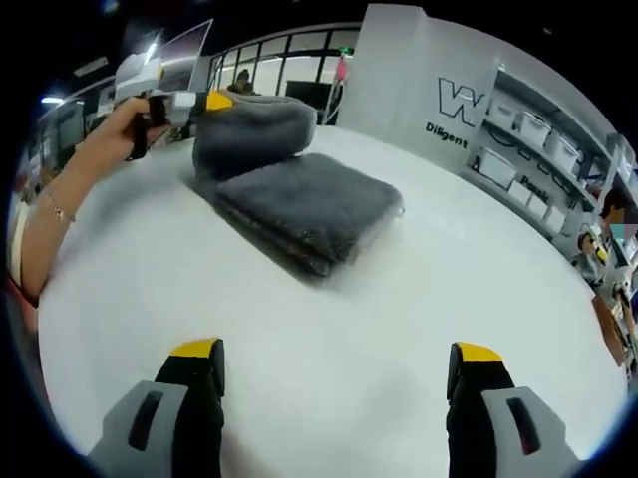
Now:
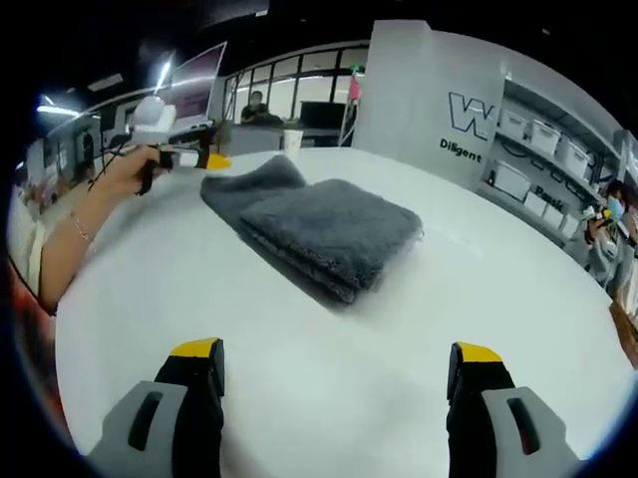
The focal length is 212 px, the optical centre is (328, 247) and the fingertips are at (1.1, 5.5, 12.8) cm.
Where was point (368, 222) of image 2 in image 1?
[345, 195]
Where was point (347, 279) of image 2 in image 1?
[321, 250]
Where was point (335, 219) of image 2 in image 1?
[312, 191]
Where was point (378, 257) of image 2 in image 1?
[355, 228]
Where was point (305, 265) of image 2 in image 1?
[279, 238]
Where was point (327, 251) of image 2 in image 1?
[301, 223]
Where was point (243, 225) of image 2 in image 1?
[219, 199]
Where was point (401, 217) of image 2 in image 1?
[379, 191]
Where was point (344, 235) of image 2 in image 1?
[320, 207]
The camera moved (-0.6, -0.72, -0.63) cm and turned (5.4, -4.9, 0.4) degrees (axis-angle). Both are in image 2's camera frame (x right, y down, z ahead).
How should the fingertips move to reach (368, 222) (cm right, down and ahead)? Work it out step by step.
In image 1: (345, 195)
Lens distortion: small
With the camera's turn undone = (345, 195) rotated by (-5.4, 4.9, -0.4) degrees = (363, 215)
Disparity in y = 215 - 222 = -7 px, too small to triangulate
Depth by eye ≈ 22.4 cm
Right of the camera = (x - centre x) × depth / focal length = (368 - 328) × 22.4 / 212 = 4.2 cm
Down from the camera = (y - centre y) × depth / focal length = (222 - 247) × 22.4 / 212 = -2.6 cm
From the fingertips = (right, down, depth) - fingertips = (4.2, -2.6, 22.4) - (1.1, 5.5, 12.8) = (3.1, -8.1, 9.6) cm
If I closed now, would that point be between the fingertips? no
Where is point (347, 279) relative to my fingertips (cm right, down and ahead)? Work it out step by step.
In image 1: (321, 250)
Lens distortion: small
With the camera's turn undone = (321, 250) rotated by (-5.4, 4.9, -0.4) degrees = (339, 270)
Disparity in y = 270 - 279 = -9 px, too small to triangulate
Depth by eye ≈ 16.7 cm
Right of the camera = (x - centre x) × depth / focal length = (347 - 328) × 16.7 / 212 = 1.5 cm
Down from the camera = (y - centre y) × depth / focal length = (279 - 247) × 16.7 / 212 = 2.5 cm
From the fingertips = (right, down, depth) - fingertips = (1.5, 2.5, 16.7) - (1.1, 5.5, 12.8) = (0.4, -3.0, 3.9) cm
If I closed now, would that point be between the fingertips? no
